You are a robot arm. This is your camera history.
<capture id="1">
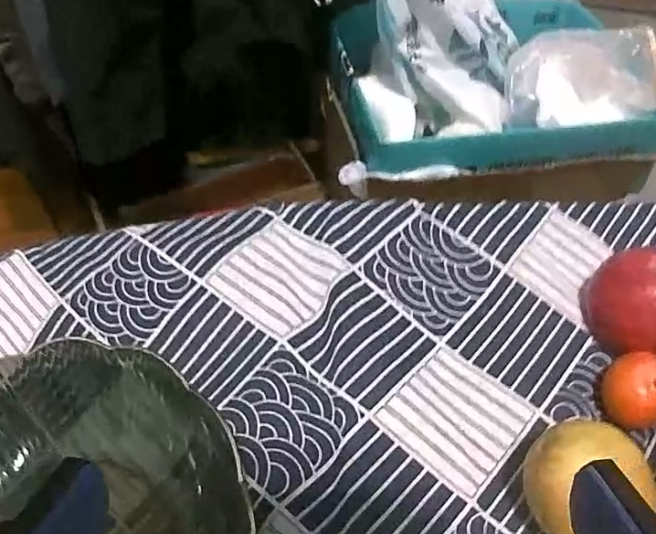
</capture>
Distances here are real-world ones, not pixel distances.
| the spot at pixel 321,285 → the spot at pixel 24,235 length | 65.9 cm. |
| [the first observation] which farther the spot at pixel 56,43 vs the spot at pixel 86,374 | The spot at pixel 56,43. |
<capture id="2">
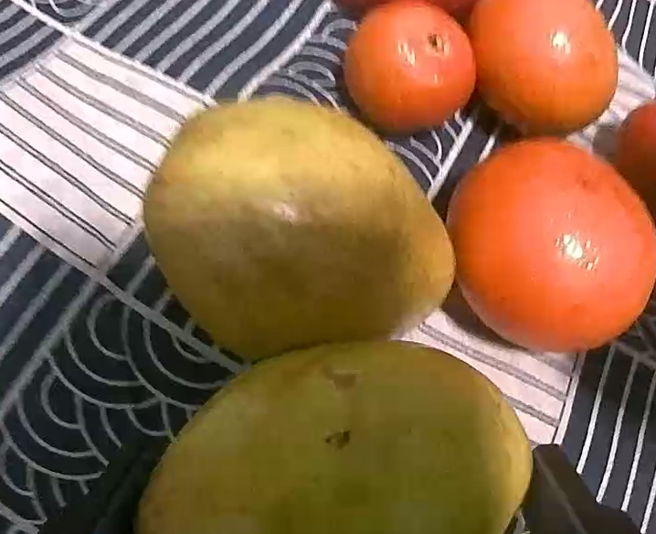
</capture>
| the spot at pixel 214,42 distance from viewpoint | 19.6 cm. |
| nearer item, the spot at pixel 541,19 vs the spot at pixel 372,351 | The spot at pixel 372,351. |
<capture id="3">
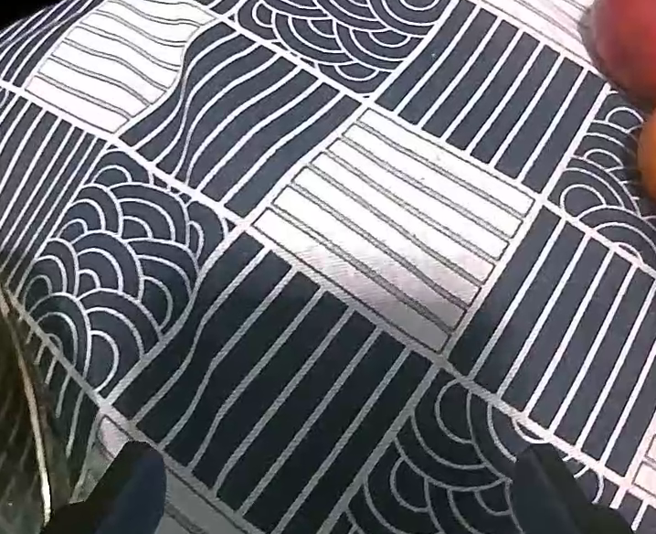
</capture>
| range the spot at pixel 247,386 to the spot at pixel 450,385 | 6.0 cm. |
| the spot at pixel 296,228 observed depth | 18.0 cm. |
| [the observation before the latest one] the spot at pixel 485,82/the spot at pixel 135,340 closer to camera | The spot at pixel 135,340. |
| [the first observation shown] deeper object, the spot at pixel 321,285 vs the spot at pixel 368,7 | The spot at pixel 368,7. |
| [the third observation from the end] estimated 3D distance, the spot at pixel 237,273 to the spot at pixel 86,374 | 11.9 cm. |
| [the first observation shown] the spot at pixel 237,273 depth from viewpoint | 36.6 cm. |
